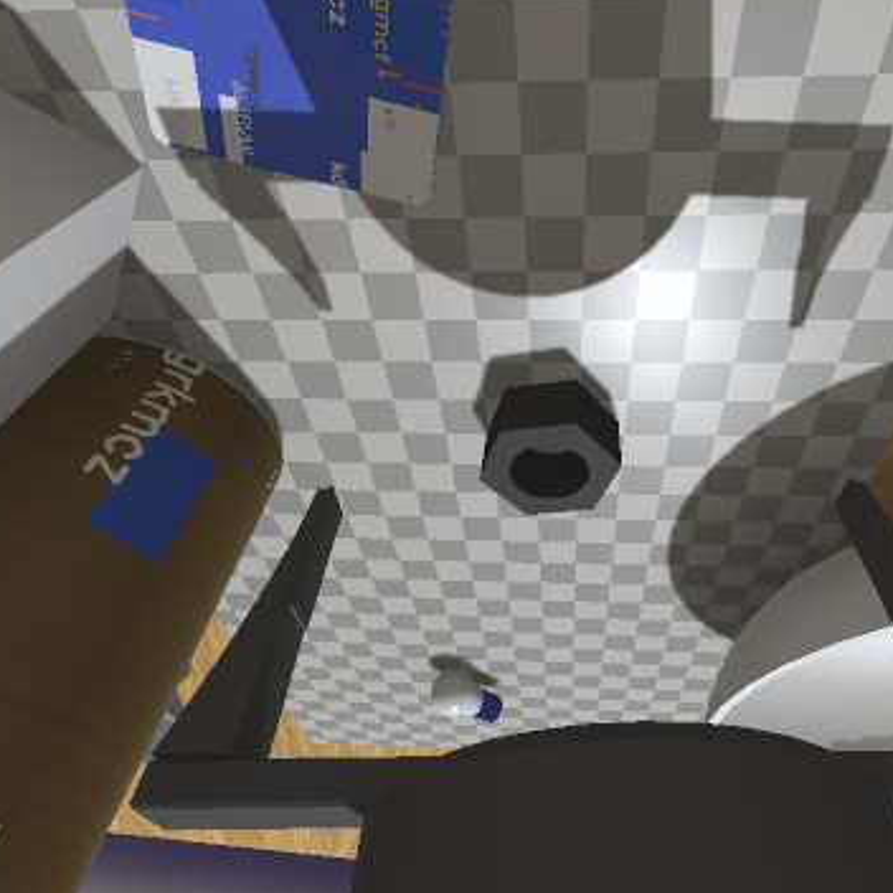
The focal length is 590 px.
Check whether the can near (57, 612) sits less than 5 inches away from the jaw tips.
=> Yes.
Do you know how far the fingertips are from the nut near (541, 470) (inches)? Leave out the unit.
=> 1.7
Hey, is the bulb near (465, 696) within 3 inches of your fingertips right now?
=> No.
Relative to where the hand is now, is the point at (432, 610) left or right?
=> left
